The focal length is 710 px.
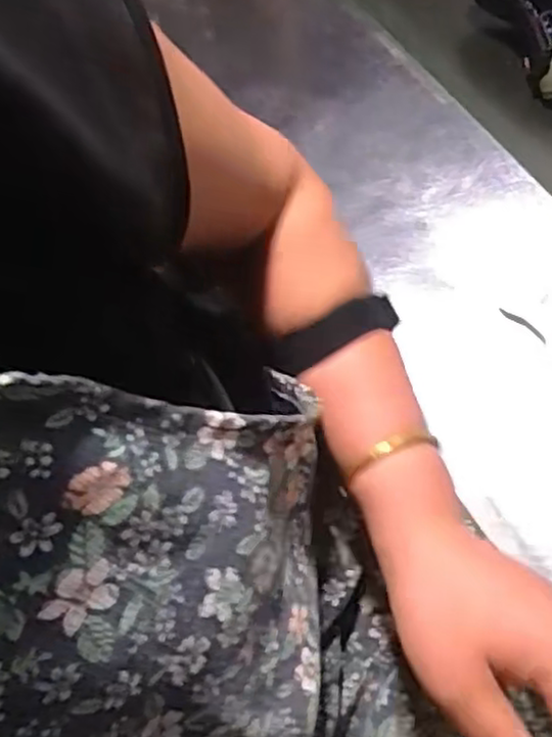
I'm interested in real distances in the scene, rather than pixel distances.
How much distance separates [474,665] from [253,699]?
0.308ft

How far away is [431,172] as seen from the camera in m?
0.63

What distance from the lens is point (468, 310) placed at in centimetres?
56.4

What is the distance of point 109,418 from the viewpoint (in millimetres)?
229

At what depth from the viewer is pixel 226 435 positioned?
27.8 centimetres

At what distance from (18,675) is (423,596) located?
17.4 cm

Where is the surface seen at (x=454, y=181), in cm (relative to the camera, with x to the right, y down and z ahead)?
(16.6, -17.4, 61.6)

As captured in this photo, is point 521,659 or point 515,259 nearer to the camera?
point 521,659

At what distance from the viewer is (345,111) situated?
68.1 cm

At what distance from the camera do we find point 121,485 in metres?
0.23

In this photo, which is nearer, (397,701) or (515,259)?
(397,701)

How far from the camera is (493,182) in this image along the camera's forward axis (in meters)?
0.60

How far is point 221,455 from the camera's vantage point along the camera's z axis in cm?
27.6

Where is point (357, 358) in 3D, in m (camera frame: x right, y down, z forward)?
(0.046, -0.007, 0.370)

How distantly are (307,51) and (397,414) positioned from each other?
0.53 m

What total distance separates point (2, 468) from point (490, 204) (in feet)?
1.65

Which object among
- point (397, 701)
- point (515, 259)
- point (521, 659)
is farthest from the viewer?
point (515, 259)

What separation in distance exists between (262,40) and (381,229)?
0.984 ft

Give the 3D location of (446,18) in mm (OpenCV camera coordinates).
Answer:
(282, -580, 1075)

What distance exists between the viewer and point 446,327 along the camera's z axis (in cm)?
56.6

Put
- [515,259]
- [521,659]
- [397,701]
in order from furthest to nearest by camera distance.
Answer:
[515,259] > [397,701] > [521,659]

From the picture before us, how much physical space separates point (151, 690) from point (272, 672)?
6.7 centimetres
